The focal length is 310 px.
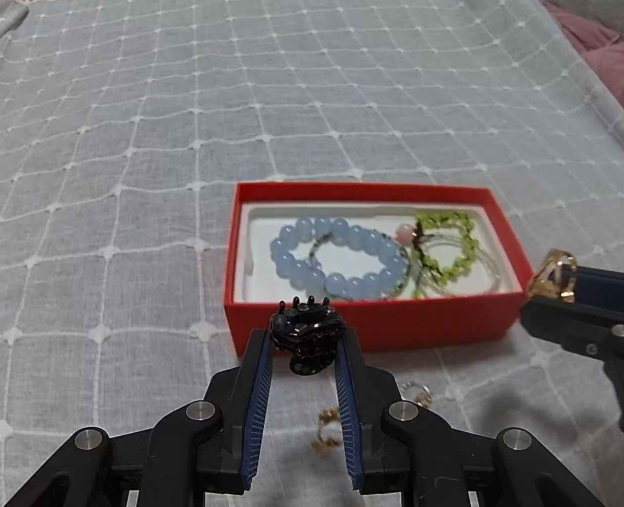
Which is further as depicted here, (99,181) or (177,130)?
(177,130)

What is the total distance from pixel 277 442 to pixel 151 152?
0.296 metres

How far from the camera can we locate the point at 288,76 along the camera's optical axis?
479 mm

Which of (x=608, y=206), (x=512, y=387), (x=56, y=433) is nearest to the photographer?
(x=56, y=433)

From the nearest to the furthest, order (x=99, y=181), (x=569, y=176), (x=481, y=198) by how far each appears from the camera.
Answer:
(x=481, y=198) < (x=99, y=181) < (x=569, y=176)

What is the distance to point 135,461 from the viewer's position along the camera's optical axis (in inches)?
2.56

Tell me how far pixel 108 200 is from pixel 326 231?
0.202 meters

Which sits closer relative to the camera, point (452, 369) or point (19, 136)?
point (452, 369)

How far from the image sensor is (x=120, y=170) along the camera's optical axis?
31.5cm

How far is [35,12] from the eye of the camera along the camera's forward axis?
526mm

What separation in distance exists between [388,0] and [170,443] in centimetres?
81.9

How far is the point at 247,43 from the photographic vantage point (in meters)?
0.560

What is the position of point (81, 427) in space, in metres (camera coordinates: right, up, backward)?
(-0.133, -0.103, -0.165)

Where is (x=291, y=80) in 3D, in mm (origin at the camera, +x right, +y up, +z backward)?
(-28, 240, -469)

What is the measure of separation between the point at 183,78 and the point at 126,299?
0.377 m

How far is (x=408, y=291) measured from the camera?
20.7 centimetres

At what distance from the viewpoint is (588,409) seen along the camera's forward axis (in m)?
0.183

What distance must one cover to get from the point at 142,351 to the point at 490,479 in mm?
200

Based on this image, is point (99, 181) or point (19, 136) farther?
point (19, 136)

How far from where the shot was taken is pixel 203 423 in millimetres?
74

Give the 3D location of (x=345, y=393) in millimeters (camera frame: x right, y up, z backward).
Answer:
(9, -38, -93)

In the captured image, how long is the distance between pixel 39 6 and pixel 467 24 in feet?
3.207

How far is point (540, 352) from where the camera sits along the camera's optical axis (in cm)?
21.6
